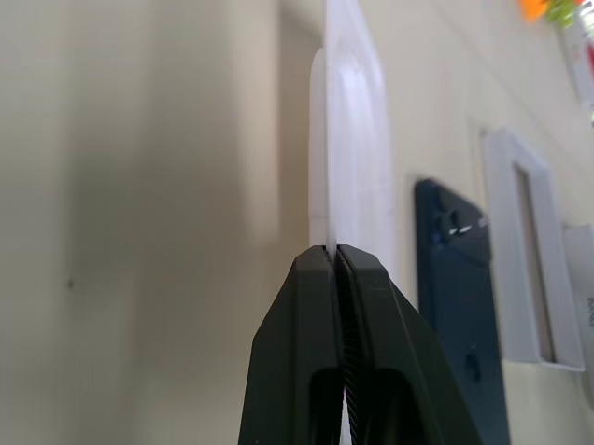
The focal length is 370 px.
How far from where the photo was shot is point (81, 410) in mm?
84

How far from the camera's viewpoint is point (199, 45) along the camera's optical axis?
126 millimetres

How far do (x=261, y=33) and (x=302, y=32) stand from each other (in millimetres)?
24

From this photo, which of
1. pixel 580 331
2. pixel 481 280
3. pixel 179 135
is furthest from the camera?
pixel 580 331

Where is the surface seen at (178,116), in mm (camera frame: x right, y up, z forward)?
(-37, 34, 116)

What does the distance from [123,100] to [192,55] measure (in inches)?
1.26

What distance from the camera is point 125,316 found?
3.67 inches

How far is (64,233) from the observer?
3.50 inches

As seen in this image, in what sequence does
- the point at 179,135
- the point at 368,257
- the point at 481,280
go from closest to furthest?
the point at 368,257 → the point at 179,135 → the point at 481,280

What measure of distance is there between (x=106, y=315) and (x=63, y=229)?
0.077ft

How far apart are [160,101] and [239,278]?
6.0 centimetres

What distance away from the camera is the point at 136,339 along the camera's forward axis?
9.4 centimetres

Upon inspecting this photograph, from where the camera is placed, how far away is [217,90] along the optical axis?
0.127m

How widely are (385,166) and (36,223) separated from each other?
143mm

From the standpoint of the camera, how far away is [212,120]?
12.3 centimetres

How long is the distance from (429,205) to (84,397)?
6.82 inches

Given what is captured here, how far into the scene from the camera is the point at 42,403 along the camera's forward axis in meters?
0.080

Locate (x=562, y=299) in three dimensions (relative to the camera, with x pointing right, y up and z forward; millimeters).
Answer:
(219, -64, 300)

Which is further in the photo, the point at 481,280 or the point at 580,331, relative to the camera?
the point at 580,331

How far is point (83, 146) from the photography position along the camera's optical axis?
96 millimetres

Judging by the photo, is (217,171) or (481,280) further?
(481,280)

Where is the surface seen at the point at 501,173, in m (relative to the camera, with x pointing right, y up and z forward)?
(0.149, 0.036, 0.267)

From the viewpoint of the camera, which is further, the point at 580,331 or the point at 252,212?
the point at 580,331
